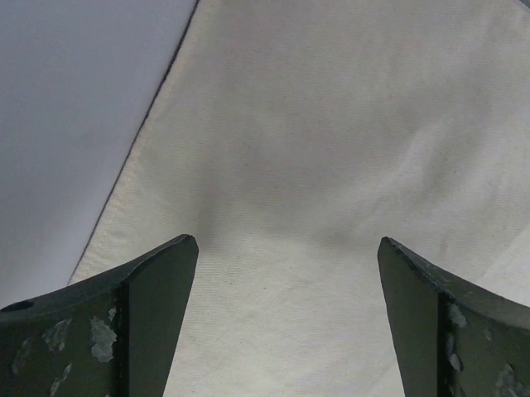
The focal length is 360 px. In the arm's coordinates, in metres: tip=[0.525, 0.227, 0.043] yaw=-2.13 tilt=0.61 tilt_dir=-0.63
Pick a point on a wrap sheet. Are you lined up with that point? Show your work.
Wrap sheet: pixel (410, 120)
Going straight down, the gripper lands at: (285, 223)
Error right in the image: about 0.056 m
Error up in the image: about 0.049 m
Image right, in the arm's axes = (cos(yaw), sin(yaw)) = (cos(-2.13), sin(-2.13)) = (-0.531, -0.848)
Image up, in the arm's axes = (-sin(yaw), cos(yaw)) = (0.848, -0.531)
Move = error right * image right + error up * image up = 0.056 * (-0.531, -0.848) + 0.049 * (0.848, -0.531) = (0.012, -0.074) m
Target = tip + move = (0.525, 0.227) + (0.012, -0.074) = (0.537, 0.153) m
Distance to move = sqrt(0.012^2 + (-0.074)^2) = 0.075 m
Lined up (within 0.02 m)? 0.075 >= 0.02, so no
